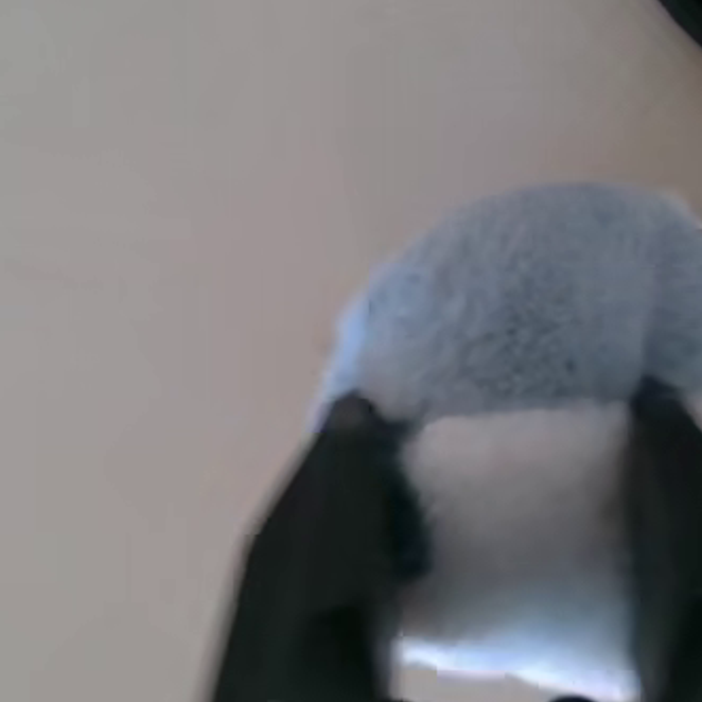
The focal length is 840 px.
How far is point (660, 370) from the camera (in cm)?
11.5
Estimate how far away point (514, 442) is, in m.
0.109
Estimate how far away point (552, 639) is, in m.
0.107
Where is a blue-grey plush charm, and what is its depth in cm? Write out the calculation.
Pixel: (510, 334)
Edges: (497, 198), (625, 607)
Apparent size = sqrt((625 - 497)^2 + (607 - 198)^2) = 429 px
Physical size ≈ 6.0 cm
Distance from the camera = focal length * physical size / apparent size = 840 * 6.0 / 429 = 11.7 cm
